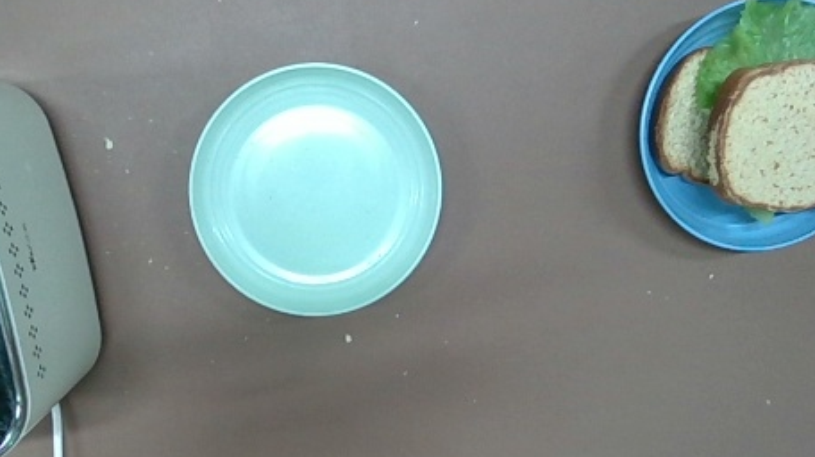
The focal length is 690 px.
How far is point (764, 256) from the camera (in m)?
0.580
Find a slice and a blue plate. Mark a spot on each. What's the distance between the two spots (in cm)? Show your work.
Slice: at (792, 124), depth ≈ 52.4 cm
Blue plate: at (692, 204), depth ≈ 56.1 cm
Gap in the image plane ≈ 8.1 cm
Depth gap = 56.1 - 52.4 = 3.7 cm
Distance = √(gap in the image plane² + depth gap²) = √(8.1² + 3.7²) = 8.9 cm
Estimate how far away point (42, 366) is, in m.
0.440
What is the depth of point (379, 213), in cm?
56.3
